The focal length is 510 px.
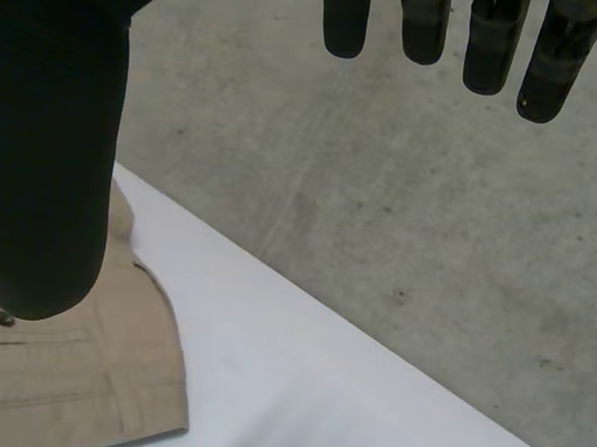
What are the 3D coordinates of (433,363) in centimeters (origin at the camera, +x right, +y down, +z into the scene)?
(18.6, 19.3, 68.2)

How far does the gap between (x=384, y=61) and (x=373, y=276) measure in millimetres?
289

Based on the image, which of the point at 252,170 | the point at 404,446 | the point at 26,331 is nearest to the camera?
the point at 26,331

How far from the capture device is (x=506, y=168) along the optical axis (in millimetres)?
620

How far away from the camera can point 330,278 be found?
73.0 centimetres

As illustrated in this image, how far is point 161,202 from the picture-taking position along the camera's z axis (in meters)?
0.79

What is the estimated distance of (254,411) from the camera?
52.0 cm

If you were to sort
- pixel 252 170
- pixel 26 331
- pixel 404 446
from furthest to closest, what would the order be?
pixel 252 170 → pixel 404 446 → pixel 26 331

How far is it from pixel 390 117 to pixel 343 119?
0.07 meters

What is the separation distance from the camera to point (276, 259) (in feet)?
2.50

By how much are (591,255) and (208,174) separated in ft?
1.78

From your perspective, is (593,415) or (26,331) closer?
(26,331)

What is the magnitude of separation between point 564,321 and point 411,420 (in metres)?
0.23

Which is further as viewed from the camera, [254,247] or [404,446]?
[254,247]

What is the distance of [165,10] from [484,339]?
2.193 ft

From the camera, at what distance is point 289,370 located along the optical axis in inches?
23.13

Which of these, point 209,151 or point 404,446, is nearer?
point 404,446

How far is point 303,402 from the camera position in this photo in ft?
1.82

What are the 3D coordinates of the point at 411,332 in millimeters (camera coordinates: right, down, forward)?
(157, 152, 690)

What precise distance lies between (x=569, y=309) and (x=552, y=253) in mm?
74

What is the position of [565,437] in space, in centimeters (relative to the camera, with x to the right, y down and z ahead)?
(34.3, 27.5, 62.2)

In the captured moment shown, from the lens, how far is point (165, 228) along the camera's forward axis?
2.410 ft

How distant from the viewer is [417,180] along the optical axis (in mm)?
667
